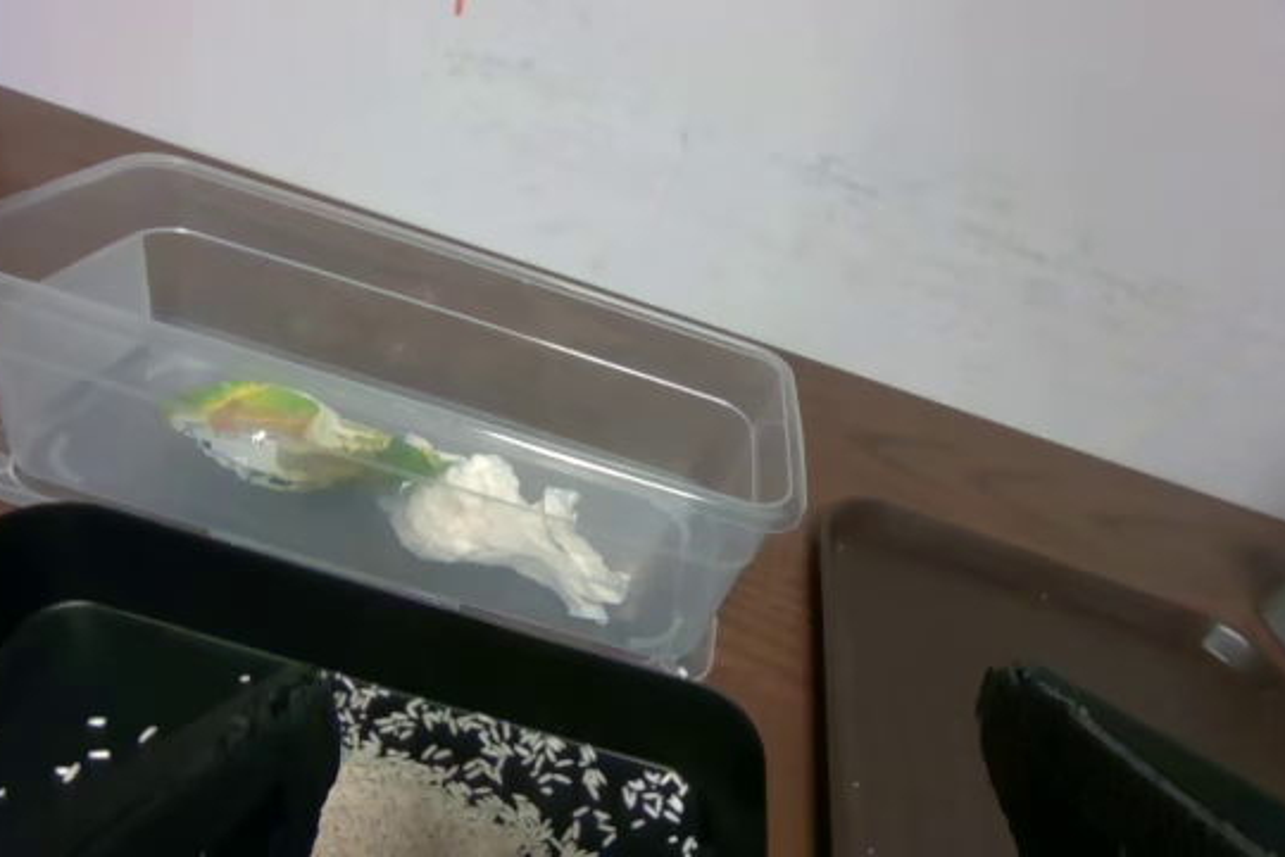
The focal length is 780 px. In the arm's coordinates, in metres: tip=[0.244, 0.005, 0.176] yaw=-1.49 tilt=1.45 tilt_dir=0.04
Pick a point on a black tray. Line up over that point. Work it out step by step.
Black tray: pixel (60, 555)
Going straight down, the gripper lands: below the picture
Error right in the picture: about -0.160 m
Error up in the picture: about 0.132 m
Picture right, in the arm's axes = (cos(yaw), sin(yaw)) = (cos(-1.49), sin(-1.49)) = (0.081, -0.997)
Picture up, in the arm's axes = (-sin(yaw), cos(yaw)) = (0.997, 0.081)
Move = error right * picture right + error up * picture up = -0.160 * (0.081, -0.997) + 0.132 * (0.997, 0.081) = (0.119, 0.170) m
Goal = tip + move = (0.244, 0.005) + (0.119, 0.170) = (0.363, 0.175) m
Distance to move = sqrt(0.119^2 + 0.170^2) = 0.208 m
Already lined up (within 0.02 m)? 0.208 >= 0.02, so no
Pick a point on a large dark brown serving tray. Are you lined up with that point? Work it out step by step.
Large dark brown serving tray: pixel (948, 605)
Going straight down, the gripper lands: below the picture
Error right in the picture: about 0.227 m
Error up in the picture: about 0.238 m
Picture right, in the arm's axes = (cos(yaw), sin(yaw)) = (cos(-1.49), sin(-1.49)) = (0.081, -0.997)
Picture up, in the arm's axes = (-sin(yaw), cos(yaw)) = (0.997, 0.081)
Move = error right * picture right + error up * picture up = 0.227 * (0.081, -0.997) + 0.238 * (0.997, 0.081) = (0.256, -0.207) m
Goal = tip + move = (0.244, 0.005) + (0.256, -0.207) = (0.500, -0.202) m
Distance to move = sqrt(0.256^2 + (-0.207)^2) = 0.329 m
Lined up (within 0.02 m)? 0.329 >= 0.02, so no
